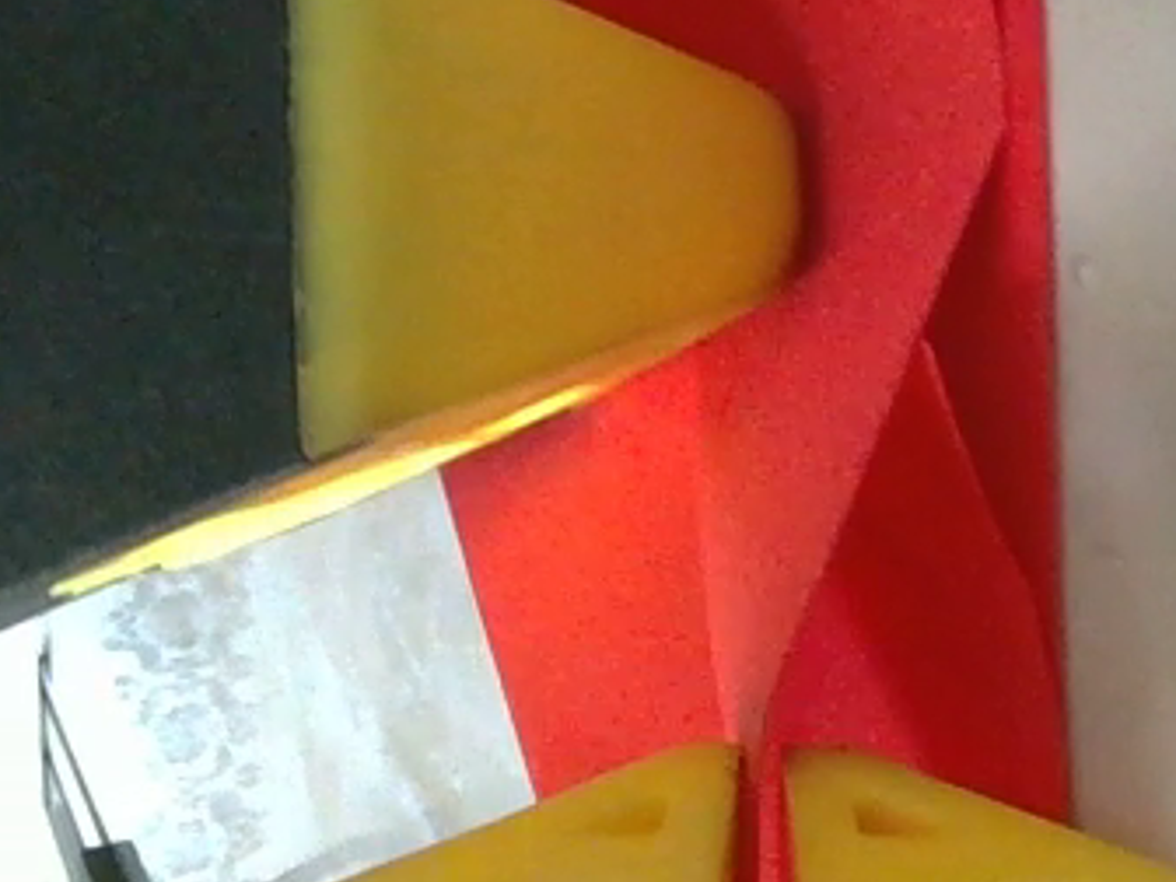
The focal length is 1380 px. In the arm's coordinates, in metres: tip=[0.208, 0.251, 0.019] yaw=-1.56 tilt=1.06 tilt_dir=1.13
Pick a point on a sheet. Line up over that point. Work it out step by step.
Sheet: at (838, 141)
Where the gripper would land: (920, 774)
Gap right in the picture ≈ -0.006 m
Gap up in the picture ≈ 0.046 m
Picture right, in the arm's axes = (cos(yaw), sin(yaw)) = (cos(-1.56), sin(-1.56)) = (0.011, -1.000)
Picture up, in the arm's axes = (-sin(yaw), cos(yaw)) = (1.000, 0.011)
Move = gap right × picture right + gap up × picture up = -0.006 × (0.011, -1.000) + 0.046 × (1.000, 0.011) = (0.046, 0.007) m
New position = tip + move = (0.208, 0.251) + (0.046, 0.007) = (0.254, 0.258) m
Length of the move = √(0.046² + 0.007²) = 0.047 m
Lined up already (within 0.02 m)? 0.047 ≥ 0.02, so no
